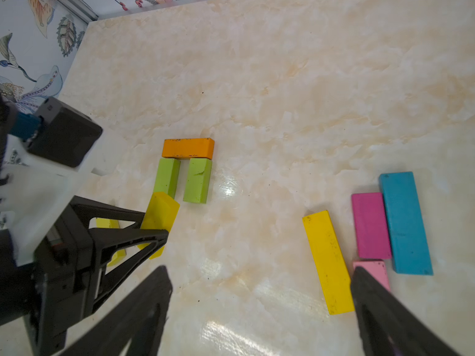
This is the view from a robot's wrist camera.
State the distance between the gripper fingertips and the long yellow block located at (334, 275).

About 5.8 inches from the long yellow block located at (334, 275).

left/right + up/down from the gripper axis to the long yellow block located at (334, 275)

In the tool frame, pointing the fingers straight at the long yellow block located at (334, 275) calls for a shift of 2.8 inches to the right and 4.0 inches down.

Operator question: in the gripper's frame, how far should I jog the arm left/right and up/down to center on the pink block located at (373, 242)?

Aligning the claw with the pink block located at (373, 242) in the gripper's frame takes 4.3 inches to the right and 2.8 inches down.

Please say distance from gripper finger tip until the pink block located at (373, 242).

The fingertips are 6.3 inches from the pink block located at (373, 242).

